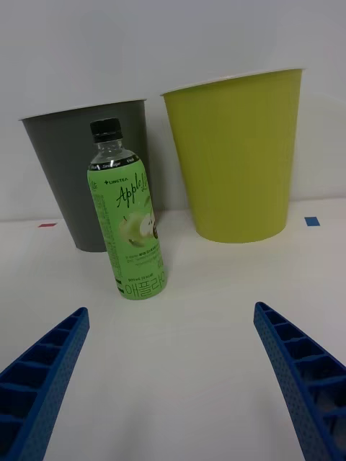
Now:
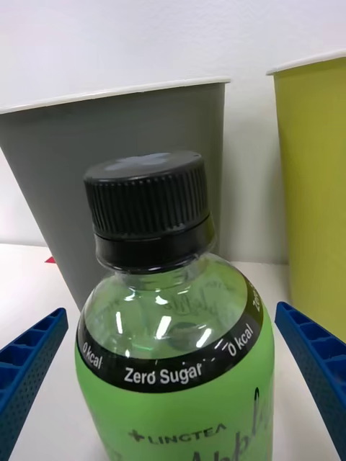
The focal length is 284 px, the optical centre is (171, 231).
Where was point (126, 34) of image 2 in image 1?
[91, 73]
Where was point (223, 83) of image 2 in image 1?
[142, 100]
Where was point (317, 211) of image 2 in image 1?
[186, 156]
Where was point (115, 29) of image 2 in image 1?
[84, 70]
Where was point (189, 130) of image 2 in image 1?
[125, 122]
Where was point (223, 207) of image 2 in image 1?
[156, 175]
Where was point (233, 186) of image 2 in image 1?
[161, 161]
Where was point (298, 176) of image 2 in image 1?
[177, 141]
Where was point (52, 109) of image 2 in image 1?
[63, 113]
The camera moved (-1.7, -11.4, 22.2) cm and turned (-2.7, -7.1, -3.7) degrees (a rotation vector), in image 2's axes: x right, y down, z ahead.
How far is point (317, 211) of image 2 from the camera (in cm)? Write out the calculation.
In image 1: (186, 156)
Lens distortion: small
With the camera's turn undone = (186, 156) rotated by (2.7, 7.1, 3.7) degrees = (228, 143)
Shift in x = 228 - 317 = -89 px
Pixels from centre = 228 - 171 = 57 px
Depth = (focal length × move right - pixels from centre × move ahead) / shift = (284 × (-1.7) - 57 × 22.2) / (-89) = (-482.8 - 1265.4) / (-89) = -1748.2 / (-89) = 19.6 cm
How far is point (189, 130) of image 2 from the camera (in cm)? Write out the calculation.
In image 1: (125, 122)
Lens distortion: small
With the camera's turn undone = (125, 122) rotated by (2.7, 7.1, 3.7) degrees = (168, 106)
Shift in y = 106 - 130 = -24 px
Pixels from centre = 106 - 231 = -125 px
Depth = (focal length × move down - pixels from centre × move ahead) / shift = (284 × (-11.4) - (-125) × 22.2) / (-24) = (-3237.6 - (-2775)) / (-24) = -462.6 / (-24) = 19.3 cm
